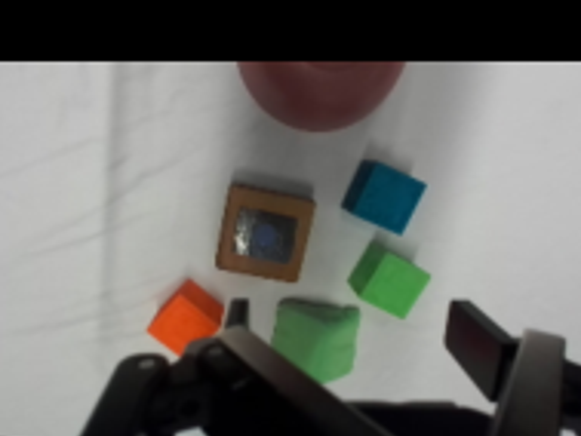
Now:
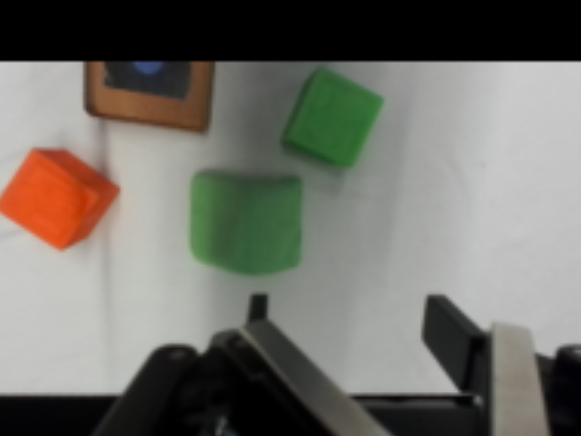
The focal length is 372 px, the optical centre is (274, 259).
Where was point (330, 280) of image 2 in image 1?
[372, 382]
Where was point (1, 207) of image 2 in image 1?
[151, 330]
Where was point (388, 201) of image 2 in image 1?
[424, 328]
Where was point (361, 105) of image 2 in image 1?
[413, 279]
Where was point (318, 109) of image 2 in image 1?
[382, 279]
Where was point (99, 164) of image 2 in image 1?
[212, 290]
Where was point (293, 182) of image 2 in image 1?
[352, 311]
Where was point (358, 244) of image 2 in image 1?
[397, 357]
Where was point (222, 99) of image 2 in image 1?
[308, 251]
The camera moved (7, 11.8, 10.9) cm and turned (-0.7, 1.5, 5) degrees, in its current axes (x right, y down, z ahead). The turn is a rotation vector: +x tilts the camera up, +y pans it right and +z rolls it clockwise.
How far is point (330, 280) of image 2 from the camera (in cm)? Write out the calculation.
In image 1: (372, 382)
Lens distortion: small
With the camera's turn undone = (372, 382) rotated by (0.7, -1.5, -5) degrees = (371, 368)
Shift in y = 368 - 280 = 88 px
Pixels from centre = 368 - 259 = 109 px
Depth = (focal length × move down - pixels from centre × move ahead) / shift = (372 × 11.8 - 109 × 10.9) / 88 = (4389.6 - 1188.1) / 88 = 3201.5 / 88 = 36.4 cm
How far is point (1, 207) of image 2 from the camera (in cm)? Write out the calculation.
In image 1: (151, 330)
Lens distortion: small
With the camera's turn undone = (151, 330) rotated by (0.7, -1.5, -5) degrees = (147, 337)
Shift in x = 147 - 1 = 146 px
Pixels from centre = 147 - 274 = -127 px
Depth = (focal length × move right - pixels from centre × move ahead) / shift = (372 × 7 - (-127) × 10.9) / 146 = (2604 - (-1384.3)) / 146 = 3988.3 / 146 = 27.3 cm
